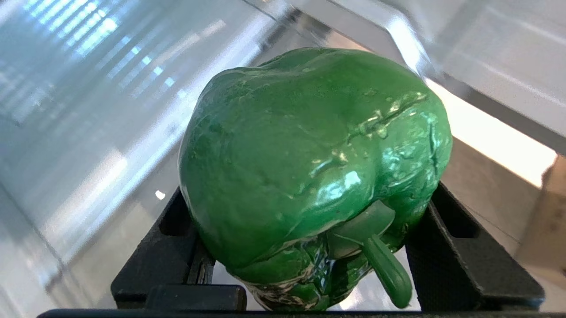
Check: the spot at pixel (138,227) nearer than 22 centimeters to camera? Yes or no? No.
